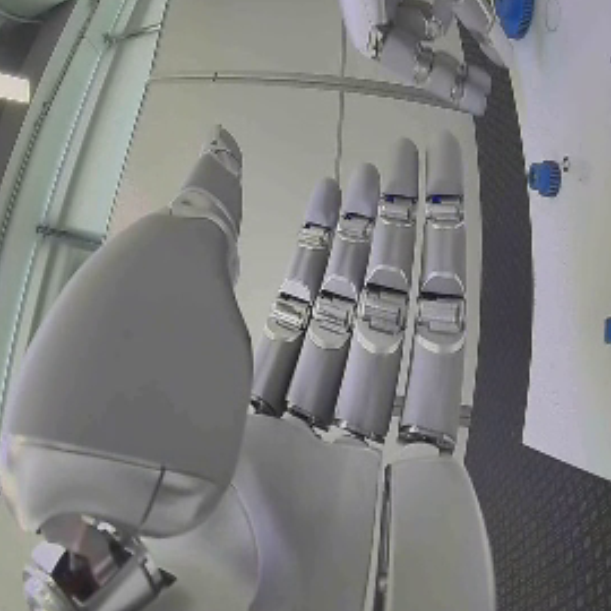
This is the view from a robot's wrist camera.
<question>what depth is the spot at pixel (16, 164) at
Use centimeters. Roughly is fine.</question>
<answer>108 cm, roughly.</answer>
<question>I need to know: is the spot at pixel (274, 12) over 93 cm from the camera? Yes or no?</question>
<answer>Yes</answer>
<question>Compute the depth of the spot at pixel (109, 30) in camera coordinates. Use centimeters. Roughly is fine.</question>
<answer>Roughly 138 cm.</answer>
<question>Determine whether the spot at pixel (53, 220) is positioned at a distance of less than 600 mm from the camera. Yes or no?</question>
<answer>No</answer>
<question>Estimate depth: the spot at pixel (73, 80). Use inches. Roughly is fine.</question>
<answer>I'd say 50 in.</answer>
